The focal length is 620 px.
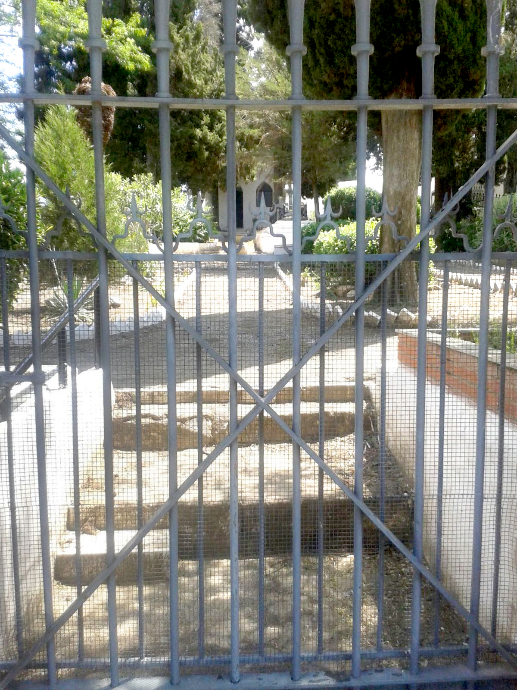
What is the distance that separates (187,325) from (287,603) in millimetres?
2078

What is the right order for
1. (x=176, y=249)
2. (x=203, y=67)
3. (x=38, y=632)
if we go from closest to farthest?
(x=176, y=249) → (x=38, y=632) → (x=203, y=67)

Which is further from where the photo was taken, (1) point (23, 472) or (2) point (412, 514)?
(2) point (412, 514)

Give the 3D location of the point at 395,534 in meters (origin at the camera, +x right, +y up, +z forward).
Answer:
(0.87, -1.21, 3.99)

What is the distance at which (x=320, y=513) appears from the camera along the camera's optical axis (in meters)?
2.71

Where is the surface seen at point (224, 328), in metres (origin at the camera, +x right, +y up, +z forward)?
(-0.20, 0.10, 3.68)

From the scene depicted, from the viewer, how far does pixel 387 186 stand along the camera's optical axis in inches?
379

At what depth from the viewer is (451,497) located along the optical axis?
2.99 m

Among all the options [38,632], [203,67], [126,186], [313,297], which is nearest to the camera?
[38,632]

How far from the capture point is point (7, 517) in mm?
2973

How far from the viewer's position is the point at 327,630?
3.38 metres

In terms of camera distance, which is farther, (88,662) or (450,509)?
(450,509)

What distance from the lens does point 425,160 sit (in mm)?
2557

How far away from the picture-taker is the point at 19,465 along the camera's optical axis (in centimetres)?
306

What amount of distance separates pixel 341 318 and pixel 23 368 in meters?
1.32

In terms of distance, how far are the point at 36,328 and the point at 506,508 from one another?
7.54 feet

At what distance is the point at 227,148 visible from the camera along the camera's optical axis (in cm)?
257

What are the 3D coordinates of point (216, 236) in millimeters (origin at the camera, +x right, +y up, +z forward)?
(-165, 426, 2447)

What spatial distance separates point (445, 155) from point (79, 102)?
18528 millimetres

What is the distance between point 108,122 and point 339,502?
2.91 m

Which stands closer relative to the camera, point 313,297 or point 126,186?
point 313,297

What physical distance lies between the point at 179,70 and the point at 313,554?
24268 millimetres

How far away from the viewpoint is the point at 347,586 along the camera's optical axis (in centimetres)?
383
